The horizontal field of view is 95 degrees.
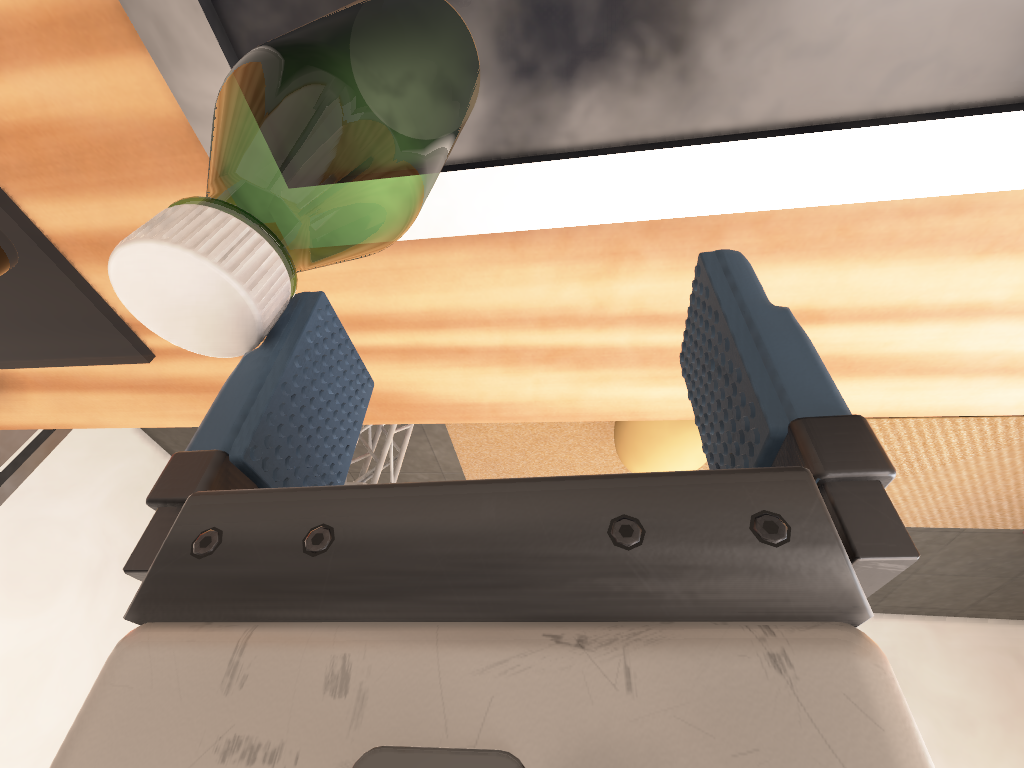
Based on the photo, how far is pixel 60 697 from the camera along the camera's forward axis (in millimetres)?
1844

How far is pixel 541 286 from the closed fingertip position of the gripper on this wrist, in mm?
228

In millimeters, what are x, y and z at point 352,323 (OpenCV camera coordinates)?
(-135, -51, 395)

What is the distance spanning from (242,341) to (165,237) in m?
0.026

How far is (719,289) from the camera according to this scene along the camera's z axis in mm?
100

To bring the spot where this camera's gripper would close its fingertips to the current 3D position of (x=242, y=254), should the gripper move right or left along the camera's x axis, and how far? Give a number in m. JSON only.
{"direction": "left", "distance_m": 0.058}

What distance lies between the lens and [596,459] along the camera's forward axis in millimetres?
2022

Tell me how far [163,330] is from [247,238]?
31 millimetres

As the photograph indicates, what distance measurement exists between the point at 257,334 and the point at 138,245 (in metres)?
0.027

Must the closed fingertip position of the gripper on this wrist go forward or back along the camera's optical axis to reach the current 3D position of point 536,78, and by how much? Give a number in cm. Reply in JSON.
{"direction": "forward", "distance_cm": 11.0}

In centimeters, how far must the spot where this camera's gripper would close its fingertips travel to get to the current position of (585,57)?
18.2

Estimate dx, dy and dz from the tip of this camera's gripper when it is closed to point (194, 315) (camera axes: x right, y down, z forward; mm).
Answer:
(-71, 1, -27)

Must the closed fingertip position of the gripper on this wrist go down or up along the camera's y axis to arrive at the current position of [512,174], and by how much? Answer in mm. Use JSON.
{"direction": "up", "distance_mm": 104}

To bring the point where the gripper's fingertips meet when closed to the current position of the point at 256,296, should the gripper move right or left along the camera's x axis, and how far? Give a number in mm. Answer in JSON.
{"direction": "left", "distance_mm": 56}

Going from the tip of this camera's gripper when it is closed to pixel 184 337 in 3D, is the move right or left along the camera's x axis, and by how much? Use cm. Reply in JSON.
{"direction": "left", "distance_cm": 7.7}

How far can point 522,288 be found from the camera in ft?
1.159

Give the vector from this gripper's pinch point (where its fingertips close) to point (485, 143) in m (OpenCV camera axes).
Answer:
(-0.015, -0.121, 0.135)

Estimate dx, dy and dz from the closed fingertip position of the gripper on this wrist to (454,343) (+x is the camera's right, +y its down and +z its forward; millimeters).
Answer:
(-49, -19, 270)

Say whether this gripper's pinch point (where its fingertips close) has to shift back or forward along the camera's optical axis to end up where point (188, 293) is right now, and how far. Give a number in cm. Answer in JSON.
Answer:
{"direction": "back", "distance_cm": 3.1}

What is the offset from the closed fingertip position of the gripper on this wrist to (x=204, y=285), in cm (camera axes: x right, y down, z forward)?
(-6.4, -0.5, -3.3)
